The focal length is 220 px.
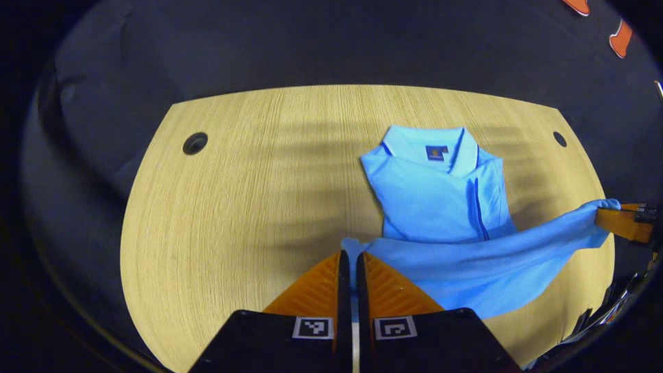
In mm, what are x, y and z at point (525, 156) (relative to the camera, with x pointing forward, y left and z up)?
(327, -409, 63)

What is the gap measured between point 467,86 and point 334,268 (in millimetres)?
514

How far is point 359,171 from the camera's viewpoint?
12.99 inches

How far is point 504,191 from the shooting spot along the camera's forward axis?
28.8 cm

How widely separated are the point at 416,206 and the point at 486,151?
7.82 inches

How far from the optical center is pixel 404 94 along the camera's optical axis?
0.411 meters

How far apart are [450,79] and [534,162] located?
283 millimetres

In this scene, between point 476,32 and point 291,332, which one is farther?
point 476,32

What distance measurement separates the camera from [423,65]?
13.75 inches

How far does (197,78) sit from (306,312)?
49.4cm

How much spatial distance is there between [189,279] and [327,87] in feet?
1.578

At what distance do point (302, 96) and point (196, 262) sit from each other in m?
0.394

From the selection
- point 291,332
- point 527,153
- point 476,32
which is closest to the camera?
point 291,332

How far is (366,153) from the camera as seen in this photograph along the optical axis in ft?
1.110

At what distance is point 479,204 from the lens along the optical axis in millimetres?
276

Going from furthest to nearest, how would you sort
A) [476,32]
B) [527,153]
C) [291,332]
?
[527,153] → [476,32] → [291,332]

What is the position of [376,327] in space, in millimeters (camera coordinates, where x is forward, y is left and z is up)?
(66, -15, -61)

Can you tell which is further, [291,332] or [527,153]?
[527,153]

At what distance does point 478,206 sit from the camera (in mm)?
276

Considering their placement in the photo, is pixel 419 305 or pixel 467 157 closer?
pixel 419 305

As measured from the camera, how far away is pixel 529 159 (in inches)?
12.73

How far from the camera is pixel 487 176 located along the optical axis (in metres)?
0.300

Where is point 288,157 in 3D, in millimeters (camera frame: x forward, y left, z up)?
(346, 69, 51)
